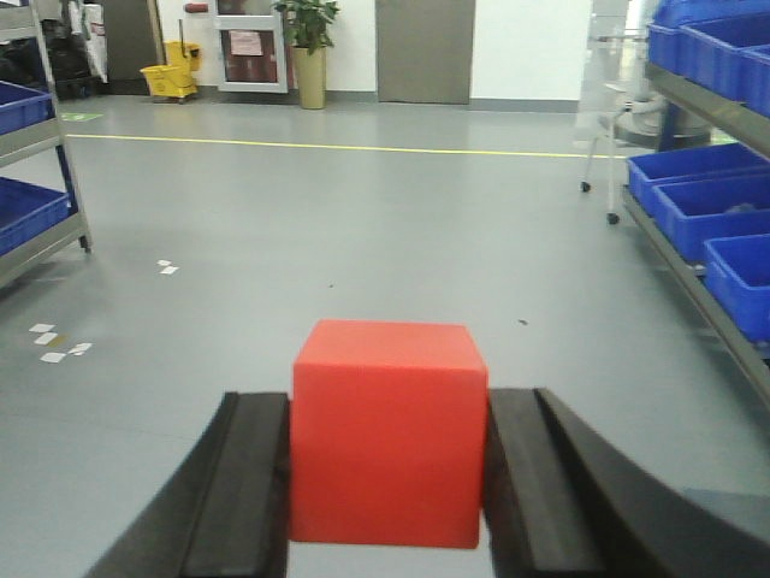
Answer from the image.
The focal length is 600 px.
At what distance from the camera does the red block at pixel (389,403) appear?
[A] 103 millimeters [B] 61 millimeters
[A] 103 millimeters
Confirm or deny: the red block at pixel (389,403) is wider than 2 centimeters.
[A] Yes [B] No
[A] Yes
